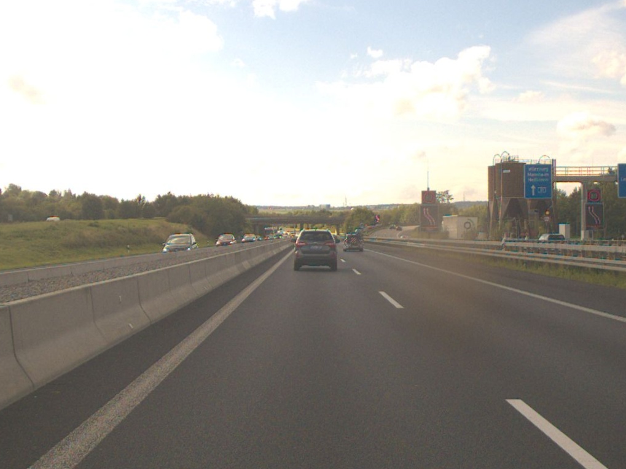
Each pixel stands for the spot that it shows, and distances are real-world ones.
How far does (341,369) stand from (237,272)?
24.3 m

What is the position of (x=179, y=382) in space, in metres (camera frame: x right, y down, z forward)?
(-1.38, 1.46, 10.32)

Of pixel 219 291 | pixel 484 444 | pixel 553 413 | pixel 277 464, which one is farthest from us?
pixel 219 291

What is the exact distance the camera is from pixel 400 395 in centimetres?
961

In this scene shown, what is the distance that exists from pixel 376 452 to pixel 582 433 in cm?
184

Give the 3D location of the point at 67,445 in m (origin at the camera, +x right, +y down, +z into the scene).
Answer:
(-1.78, 1.46, 7.23)

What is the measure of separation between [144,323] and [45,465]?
9218 millimetres

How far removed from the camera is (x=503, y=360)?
12134 mm

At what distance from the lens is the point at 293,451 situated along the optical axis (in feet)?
23.5

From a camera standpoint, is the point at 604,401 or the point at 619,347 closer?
the point at 604,401

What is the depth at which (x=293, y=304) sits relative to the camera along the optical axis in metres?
21.8

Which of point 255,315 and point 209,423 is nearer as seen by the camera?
point 209,423

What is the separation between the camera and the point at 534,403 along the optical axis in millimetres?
8994

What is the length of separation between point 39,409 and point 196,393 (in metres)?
1.62

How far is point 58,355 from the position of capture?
10.8 m

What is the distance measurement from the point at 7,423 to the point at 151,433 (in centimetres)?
127

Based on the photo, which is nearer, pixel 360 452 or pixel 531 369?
pixel 360 452

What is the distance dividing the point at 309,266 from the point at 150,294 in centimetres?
2394

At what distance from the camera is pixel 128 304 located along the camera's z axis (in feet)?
50.4

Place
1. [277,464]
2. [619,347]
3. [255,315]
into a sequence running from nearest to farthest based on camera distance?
[277,464] → [619,347] → [255,315]

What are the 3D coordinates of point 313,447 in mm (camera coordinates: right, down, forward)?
(-2, 1477, 7224)

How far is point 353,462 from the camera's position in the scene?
6742 millimetres

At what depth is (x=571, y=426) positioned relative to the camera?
8062mm
